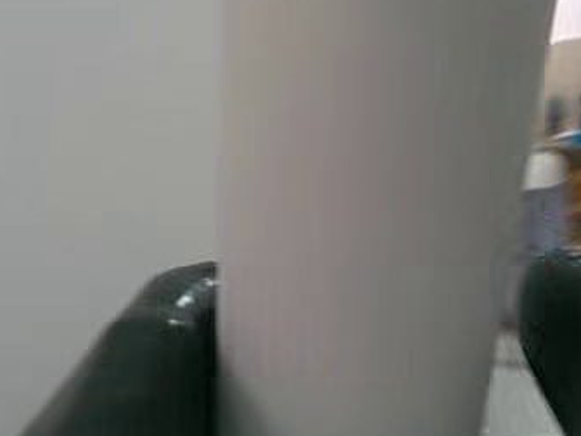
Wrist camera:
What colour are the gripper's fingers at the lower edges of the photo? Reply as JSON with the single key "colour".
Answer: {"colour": "black"}
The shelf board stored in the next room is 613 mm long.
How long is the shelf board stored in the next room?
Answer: 613 mm
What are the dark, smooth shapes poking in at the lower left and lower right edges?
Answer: The gripper's fingers
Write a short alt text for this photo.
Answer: A blurry close-up of a pale, upright object between two dark gripper fingers, with a cluttered background at the right.
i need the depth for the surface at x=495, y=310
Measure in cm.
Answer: Approximately 7.3 cm.
